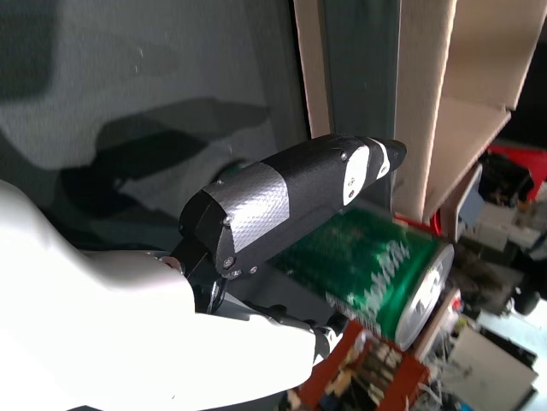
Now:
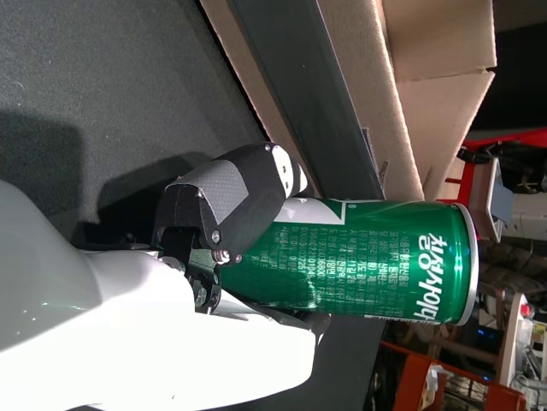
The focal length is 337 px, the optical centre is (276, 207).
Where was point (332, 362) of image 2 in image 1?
[298, 316]
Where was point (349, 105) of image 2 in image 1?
[391, 129]
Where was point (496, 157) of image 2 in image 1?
[480, 165]
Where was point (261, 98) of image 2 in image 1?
[315, 92]
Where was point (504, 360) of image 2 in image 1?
[424, 340]
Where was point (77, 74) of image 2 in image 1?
[180, 47]
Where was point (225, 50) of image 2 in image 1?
[298, 42]
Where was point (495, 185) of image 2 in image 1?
[471, 190]
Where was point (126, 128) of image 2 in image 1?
[204, 100]
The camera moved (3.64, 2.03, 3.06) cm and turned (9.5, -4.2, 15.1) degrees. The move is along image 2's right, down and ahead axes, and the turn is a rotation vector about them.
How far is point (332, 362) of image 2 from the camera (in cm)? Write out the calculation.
Same point in image 1: (298, 316)
Lens distortion: small
With the camera's turn undone = (298, 316) rotated by (-9.5, 4.2, -15.1) degrees = (363, 369)
Parallax in x = 363 − 332 = 31 px
Pixels from centre = 363 − 276 = 87 px
Depth = (focal length × move right − pixels from centre × move ahead) ÷ parallax = (337 × 3.64 − 87 × 3.06) ÷ 31 = (1226.68 − 266.22) ÷ 31 = 960.46 ÷ 31 = 31.0 cm
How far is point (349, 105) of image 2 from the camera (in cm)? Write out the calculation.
Same point in image 1: (391, 129)
Lens distortion: small
With the camera's turn undone = (391, 129) rotated by (-9.5, 4.2, -15.1) degrees = (398, 154)
Parallax in x = 398 − 349 = 49 px
Pixels from centre = 398 − 276 = 122 px
Depth = (focal length × move right − pixels from centre × move ahead) ÷ parallax = (337 × 3.64 − 122 × 3.06) ÷ 49 = (1226.68 − 373.32) ÷ 49 = 853.36 ÷ 49 = 17.4 cm
